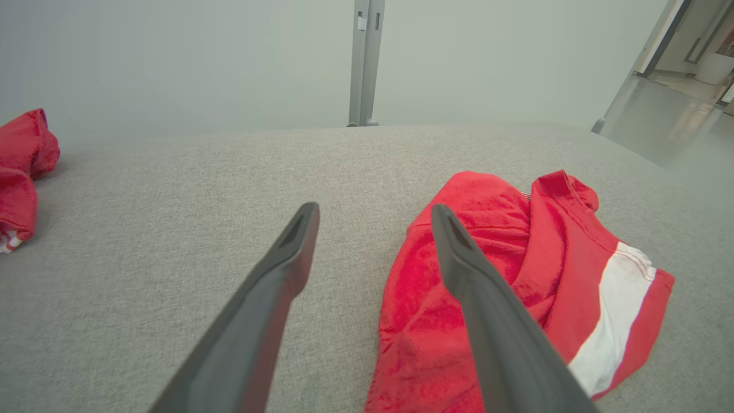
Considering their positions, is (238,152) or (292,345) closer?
(292,345)

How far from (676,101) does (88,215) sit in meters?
4.164

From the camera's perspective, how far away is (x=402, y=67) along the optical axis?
74.0cm

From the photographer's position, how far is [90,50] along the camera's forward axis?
516 millimetres

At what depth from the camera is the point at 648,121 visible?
6.526ft

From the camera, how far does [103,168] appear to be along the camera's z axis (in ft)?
0.995

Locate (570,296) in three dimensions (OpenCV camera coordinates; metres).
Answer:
(0.134, 0.066, 0.180)

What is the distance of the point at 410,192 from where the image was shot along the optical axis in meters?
0.307

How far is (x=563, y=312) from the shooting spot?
17.2cm

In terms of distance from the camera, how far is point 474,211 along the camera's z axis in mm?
223

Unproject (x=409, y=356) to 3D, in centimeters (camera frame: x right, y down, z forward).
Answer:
(2.2, 8.2, 14.2)

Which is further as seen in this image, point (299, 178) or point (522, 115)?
point (522, 115)

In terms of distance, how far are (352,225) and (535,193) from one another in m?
0.169

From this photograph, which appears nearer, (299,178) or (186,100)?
(299,178)

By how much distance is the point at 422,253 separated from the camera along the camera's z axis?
0.202 meters

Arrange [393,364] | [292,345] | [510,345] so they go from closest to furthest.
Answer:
[510,345], [393,364], [292,345]

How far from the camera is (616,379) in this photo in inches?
7.05

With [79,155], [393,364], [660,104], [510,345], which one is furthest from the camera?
[660,104]

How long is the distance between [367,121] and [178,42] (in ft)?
1.546

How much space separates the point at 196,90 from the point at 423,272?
2.182 ft

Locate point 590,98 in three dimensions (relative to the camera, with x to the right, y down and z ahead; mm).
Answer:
(824, -362, 1000)

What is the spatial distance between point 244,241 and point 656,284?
0.362 m

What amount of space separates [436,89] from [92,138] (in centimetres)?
86.4
